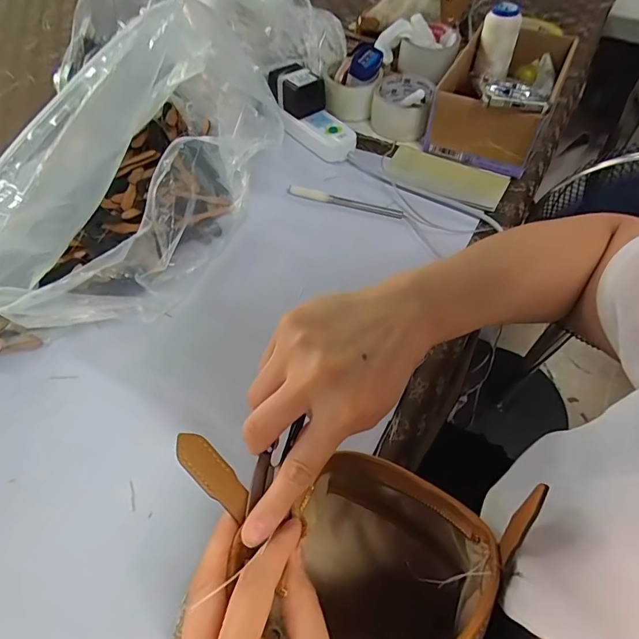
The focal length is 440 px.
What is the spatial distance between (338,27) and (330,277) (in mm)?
475

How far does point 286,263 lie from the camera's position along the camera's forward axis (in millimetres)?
515

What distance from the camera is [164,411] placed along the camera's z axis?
0.403 m

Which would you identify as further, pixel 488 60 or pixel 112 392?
pixel 488 60

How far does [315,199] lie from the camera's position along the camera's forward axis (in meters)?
0.555

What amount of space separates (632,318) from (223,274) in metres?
0.376

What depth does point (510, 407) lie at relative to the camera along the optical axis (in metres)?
1.059

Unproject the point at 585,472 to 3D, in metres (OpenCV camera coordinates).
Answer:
(0.143, 0.082, 0.234)

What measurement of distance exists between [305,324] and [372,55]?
1.712 feet

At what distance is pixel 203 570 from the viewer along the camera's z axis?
221 mm

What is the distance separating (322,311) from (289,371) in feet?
0.140

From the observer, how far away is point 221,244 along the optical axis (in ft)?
1.676

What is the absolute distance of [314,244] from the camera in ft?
1.700

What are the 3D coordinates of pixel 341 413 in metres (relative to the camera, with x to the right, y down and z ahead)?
(0.011, 0.049, 0.226)

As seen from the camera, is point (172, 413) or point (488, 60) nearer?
point (172, 413)

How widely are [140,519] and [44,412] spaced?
0.469 feet

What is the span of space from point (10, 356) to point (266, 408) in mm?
345

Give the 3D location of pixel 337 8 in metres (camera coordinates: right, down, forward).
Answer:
(0.038, -0.648, 0.912)

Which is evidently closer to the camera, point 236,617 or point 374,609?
point 236,617

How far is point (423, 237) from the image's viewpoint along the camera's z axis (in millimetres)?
519

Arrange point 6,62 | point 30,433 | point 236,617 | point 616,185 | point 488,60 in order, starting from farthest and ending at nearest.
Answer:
point 6,62, point 488,60, point 616,185, point 30,433, point 236,617

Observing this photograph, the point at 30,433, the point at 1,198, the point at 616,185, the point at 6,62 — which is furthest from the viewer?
the point at 6,62

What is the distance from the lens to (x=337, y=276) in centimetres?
51.5
